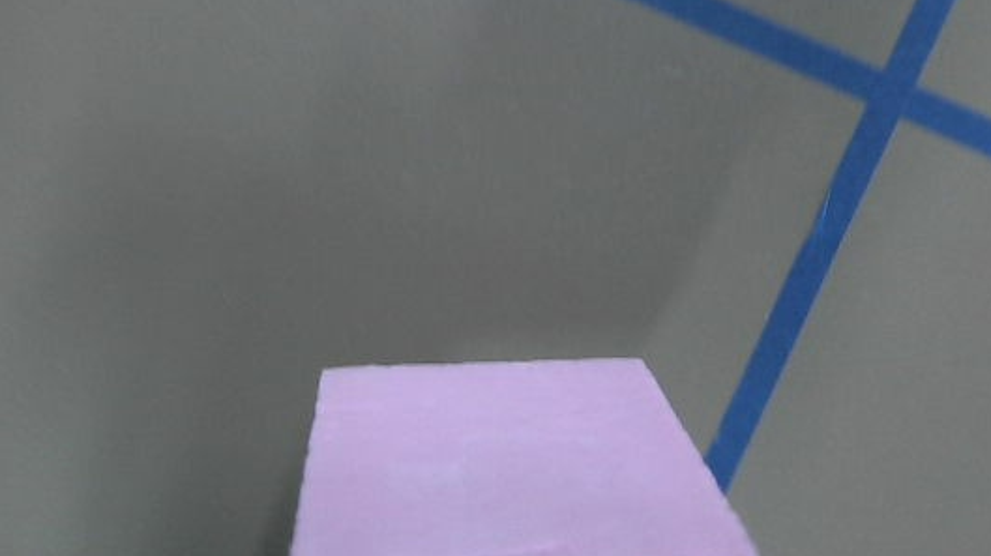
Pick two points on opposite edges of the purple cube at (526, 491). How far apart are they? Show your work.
Actual size ≈ 6.7 cm
Edges: (302, 491), (718, 491)
Apparent size = 718 − 302 = 416 px
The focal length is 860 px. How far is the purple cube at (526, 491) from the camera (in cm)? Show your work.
Depth = focal length × actual size / apparent size = 860 × 6.7 / 416 = 13.9 cm
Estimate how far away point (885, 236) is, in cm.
24.9
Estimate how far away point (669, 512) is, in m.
0.133
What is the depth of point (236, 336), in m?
0.255
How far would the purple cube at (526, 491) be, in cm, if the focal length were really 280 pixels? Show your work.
Depth = focal length × actual size / apparent size = 280 × 6.7 / 416 = 4.5 cm
